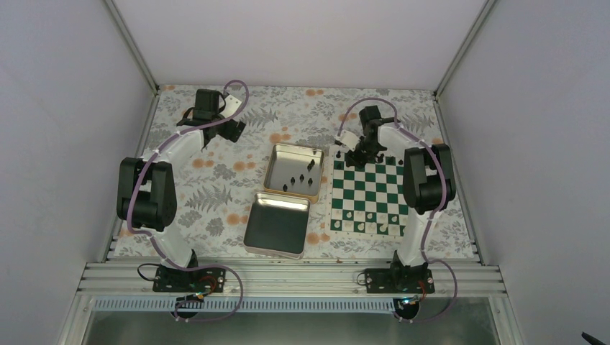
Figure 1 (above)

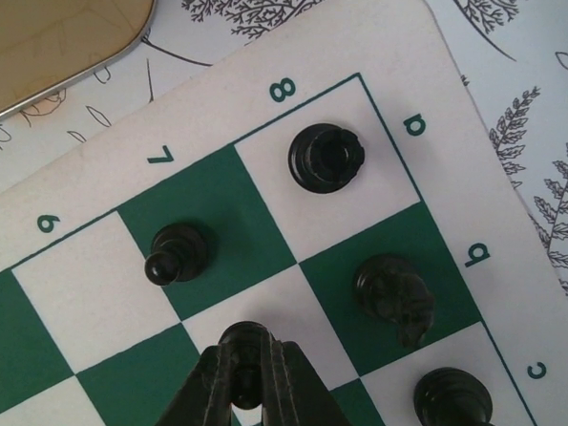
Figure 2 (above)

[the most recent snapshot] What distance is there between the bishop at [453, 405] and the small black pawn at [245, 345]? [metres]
Around 0.057 meters
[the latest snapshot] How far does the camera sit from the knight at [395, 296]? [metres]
Around 0.091 meters
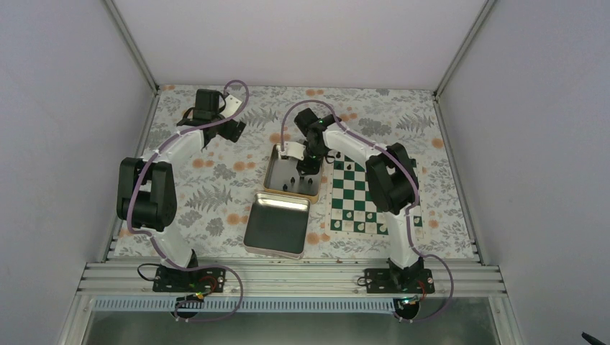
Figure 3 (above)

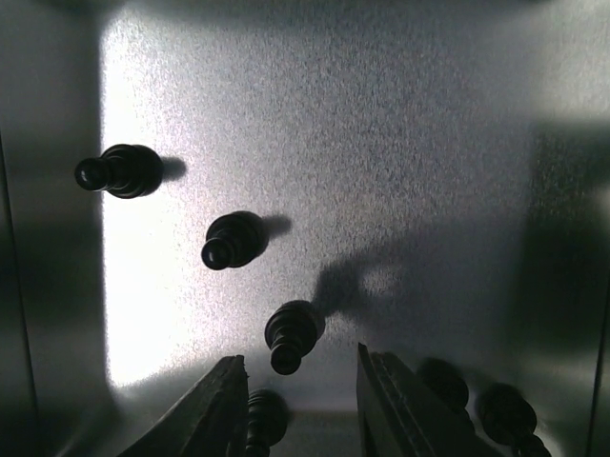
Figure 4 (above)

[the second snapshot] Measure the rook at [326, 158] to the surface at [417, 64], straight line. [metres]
Around 0.045 meters
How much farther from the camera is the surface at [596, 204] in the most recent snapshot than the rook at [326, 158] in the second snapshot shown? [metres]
0.032 meters
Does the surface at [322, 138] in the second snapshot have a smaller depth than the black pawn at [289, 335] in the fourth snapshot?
Yes
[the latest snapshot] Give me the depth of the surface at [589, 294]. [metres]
Around 0.120 meters
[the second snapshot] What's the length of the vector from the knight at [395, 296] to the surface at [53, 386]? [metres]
Around 0.102 meters
